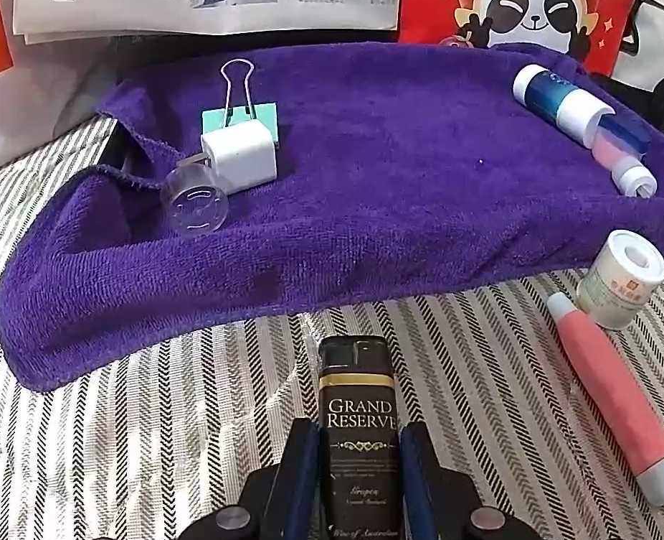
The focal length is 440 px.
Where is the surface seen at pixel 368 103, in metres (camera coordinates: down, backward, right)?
(-0.111, -0.279, 0.023)

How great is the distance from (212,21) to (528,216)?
228mm

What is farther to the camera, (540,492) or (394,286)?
(394,286)

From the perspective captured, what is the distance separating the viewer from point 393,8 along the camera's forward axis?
0.292 metres

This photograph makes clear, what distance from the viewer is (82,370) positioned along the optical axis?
0.137m

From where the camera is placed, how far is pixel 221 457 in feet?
0.387

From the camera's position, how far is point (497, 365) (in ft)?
0.463

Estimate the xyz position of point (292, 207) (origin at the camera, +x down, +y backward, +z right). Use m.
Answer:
(-0.028, -0.196, -0.018)

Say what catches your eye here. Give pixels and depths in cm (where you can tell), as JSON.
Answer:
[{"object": "white tape roll", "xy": [622, 271], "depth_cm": 13.7}, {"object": "pink pen", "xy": [615, 398], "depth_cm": 11.8}, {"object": "green binder clip", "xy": [242, 112]}, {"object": "white charger cube", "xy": [240, 160], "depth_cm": 19.3}, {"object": "purple towel", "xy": [365, 184], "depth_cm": 21.0}, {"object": "clear cap", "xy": [196, 201]}]

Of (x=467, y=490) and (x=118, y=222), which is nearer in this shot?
(x=467, y=490)

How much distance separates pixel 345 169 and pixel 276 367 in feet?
0.382

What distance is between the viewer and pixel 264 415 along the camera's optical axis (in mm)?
129

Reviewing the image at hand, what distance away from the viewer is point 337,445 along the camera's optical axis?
114 millimetres

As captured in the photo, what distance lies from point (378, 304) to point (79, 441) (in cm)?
11.5

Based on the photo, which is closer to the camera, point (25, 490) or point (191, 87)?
point (25, 490)

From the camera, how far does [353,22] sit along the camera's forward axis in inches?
11.36

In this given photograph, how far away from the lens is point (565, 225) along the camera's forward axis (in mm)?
148

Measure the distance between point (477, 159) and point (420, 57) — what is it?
0.116 m
